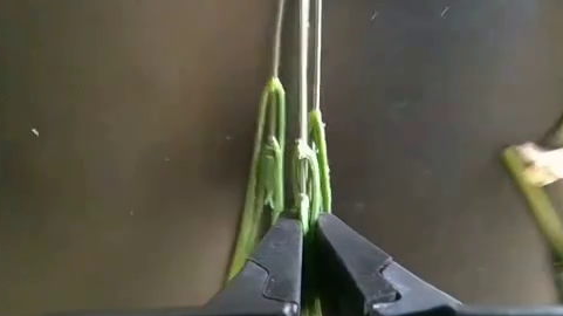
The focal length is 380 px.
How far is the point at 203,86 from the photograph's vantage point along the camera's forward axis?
16.8 cm

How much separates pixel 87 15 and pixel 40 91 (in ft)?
0.126

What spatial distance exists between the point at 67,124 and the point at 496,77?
7.70 inches

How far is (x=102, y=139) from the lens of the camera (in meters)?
0.167

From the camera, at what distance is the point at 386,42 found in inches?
6.76

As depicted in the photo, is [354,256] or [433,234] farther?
[433,234]

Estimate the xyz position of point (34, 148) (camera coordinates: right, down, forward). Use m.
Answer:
(-0.108, -0.004, 0.165)

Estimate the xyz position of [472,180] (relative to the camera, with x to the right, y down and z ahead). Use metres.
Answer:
(0.091, 0.011, 0.182)

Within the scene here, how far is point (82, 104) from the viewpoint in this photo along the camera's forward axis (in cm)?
16.4

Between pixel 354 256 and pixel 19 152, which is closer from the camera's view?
pixel 354 256

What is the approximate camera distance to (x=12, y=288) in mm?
171

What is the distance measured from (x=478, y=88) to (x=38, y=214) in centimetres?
20.9

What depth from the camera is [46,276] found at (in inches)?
6.75

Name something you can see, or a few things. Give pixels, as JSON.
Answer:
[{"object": "green flower stem", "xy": [301, 181]}]

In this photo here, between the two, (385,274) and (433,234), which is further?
(433,234)

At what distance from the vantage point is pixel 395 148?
17.7cm

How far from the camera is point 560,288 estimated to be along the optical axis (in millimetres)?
192

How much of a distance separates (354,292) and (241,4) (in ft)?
0.448
